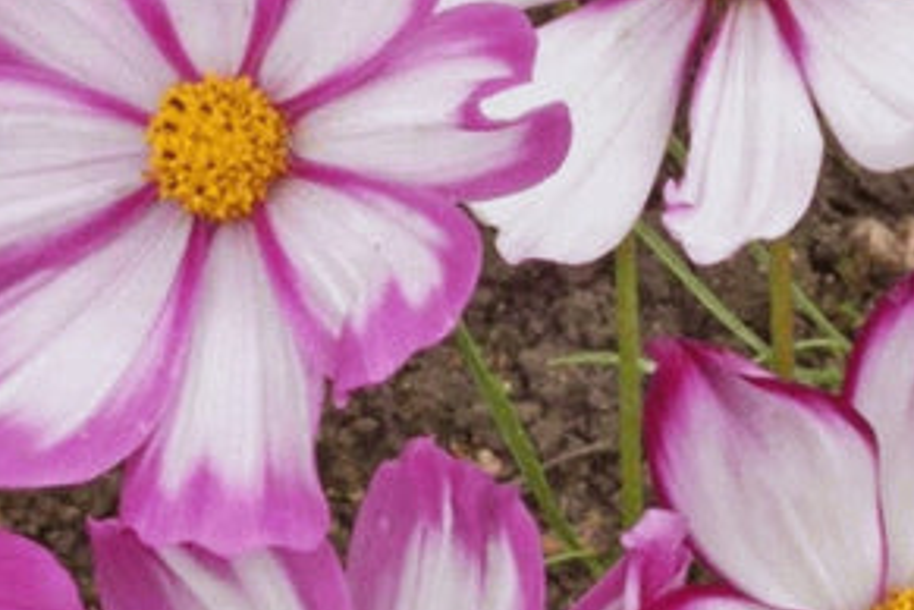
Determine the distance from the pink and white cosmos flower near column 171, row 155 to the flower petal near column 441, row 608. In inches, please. 2.0 in
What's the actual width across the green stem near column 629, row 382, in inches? 0.1 in
